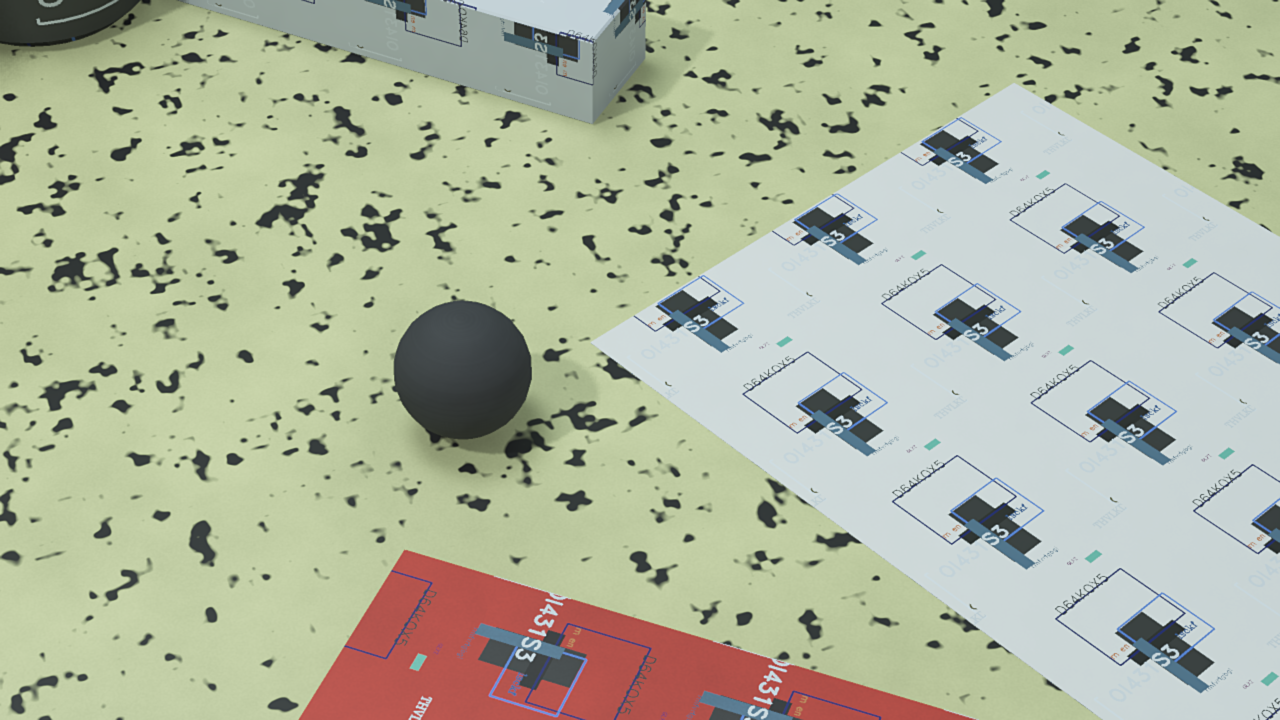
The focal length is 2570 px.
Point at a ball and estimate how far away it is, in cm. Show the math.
Pixel: (462, 370)
Endpoints: (394, 370), (531, 370)
Apparent size = 531 − 394 = 137 px
True size ≈ 4.2 cm
Depth = focal length × true size / apparent size = 2570 × 4.2 / 137 = 78.8 cm
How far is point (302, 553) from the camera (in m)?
0.77
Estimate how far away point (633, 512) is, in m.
0.78
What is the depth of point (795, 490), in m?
0.79
